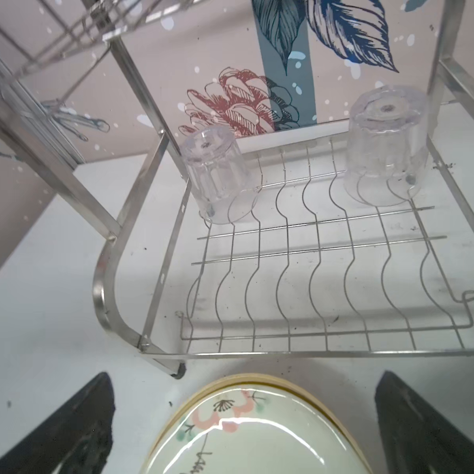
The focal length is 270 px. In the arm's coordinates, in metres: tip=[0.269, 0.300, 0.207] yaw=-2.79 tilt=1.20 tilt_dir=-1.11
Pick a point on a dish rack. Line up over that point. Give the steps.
Dish rack: pixel (328, 277)
Going straight down, the gripper lands at: (299, 436)
Gap right in the image ~ 0.051 m
Gap up in the image ~ 0.147 m
Image right, in the arm's axes = (cos(yaw), sin(yaw)) = (cos(-2.79), sin(-2.79)) = (-0.939, -0.344)
Image up, in the arm's axes = (-sin(yaw), cos(yaw)) = (0.344, -0.939)
Move = gap right * image right + gap up * image up = 0.051 * (-0.939, -0.344) + 0.147 * (0.344, -0.939) = (0.003, -0.156) m
Target = tip + move = (0.269, 0.300) + (0.003, -0.156) = (0.272, 0.144) m
Distance to move = sqrt(0.003**2 + (-0.156)**2) = 0.156 m
Lined up to begin with (within 0.02 m)? 0.156 >= 0.02, so no
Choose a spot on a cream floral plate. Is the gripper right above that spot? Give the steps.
Cream floral plate: pixel (251, 425)
Going straight down, the gripper lands at: (299, 436)
Gap right in the image ~ -0.040 m
Gap up in the image ~ 0.009 m
Image right, in the arm's axes = (cos(yaw), sin(yaw)) = (cos(-2.79), sin(-2.79)) = (-0.939, -0.344)
Image up, in the arm's axes = (-sin(yaw), cos(yaw)) = (0.344, -0.939)
Move = gap right * image right + gap up * image up = -0.040 * (-0.939, -0.344) + 0.009 * (0.344, -0.939) = (0.041, 0.005) m
Target = tip + move = (0.269, 0.300) + (0.041, 0.005) = (0.310, 0.305) m
Distance to move = sqrt(0.041**2 + 0.005**2) = 0.041 m
Lined up (within 0.02 m)? 0.041 >= 0.02, so no
